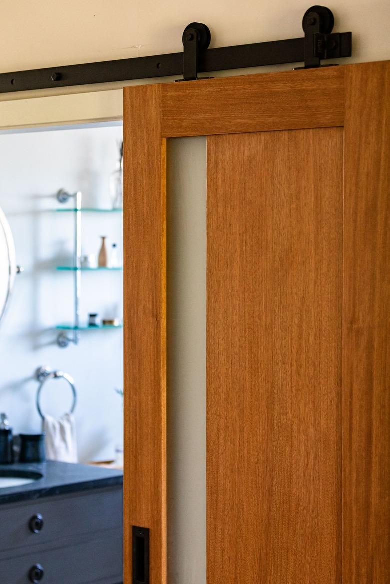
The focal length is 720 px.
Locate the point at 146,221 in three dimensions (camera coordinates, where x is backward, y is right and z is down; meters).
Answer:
(-1.51, -0.10, -0.15)

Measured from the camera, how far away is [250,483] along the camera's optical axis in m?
1.43

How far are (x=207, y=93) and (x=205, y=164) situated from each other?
0.48 ft

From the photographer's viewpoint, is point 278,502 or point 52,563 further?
point 52,563

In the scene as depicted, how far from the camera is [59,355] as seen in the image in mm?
3289

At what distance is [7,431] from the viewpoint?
2.88 meters

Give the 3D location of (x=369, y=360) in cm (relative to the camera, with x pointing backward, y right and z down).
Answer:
(-133, 32, 13)

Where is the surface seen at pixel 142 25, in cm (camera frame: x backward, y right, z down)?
(-158, -11, -58)

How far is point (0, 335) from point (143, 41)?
5.98 ft

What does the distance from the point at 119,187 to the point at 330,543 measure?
2321 mm

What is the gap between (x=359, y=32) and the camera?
138cm

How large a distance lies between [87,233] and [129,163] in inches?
75.1

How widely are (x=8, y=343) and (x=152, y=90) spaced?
1.90m

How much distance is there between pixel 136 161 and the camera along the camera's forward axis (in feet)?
4.98

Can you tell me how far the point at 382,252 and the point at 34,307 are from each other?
7.16ft

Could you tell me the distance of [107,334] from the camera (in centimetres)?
344

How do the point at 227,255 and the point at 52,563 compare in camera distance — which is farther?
the point at 52,563

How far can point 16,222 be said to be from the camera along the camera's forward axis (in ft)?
10.5

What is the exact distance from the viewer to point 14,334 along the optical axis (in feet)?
10.4

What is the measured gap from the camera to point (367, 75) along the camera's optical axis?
4.31 ft

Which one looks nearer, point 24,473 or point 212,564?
point 212,564
